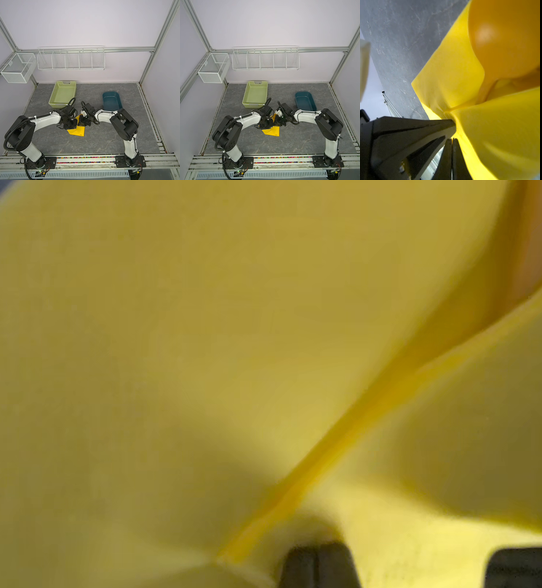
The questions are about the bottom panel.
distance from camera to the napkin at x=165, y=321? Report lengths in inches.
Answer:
about 2.8 inches
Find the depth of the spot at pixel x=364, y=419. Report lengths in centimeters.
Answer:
about 8.4 centimeters
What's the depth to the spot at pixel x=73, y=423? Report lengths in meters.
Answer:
about 0.075 meters
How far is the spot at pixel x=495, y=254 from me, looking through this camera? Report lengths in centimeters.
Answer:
about 7.5 centimeters
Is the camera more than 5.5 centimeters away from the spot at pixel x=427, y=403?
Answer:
yes
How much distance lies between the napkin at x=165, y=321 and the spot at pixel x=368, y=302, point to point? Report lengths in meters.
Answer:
about 0.030 meters
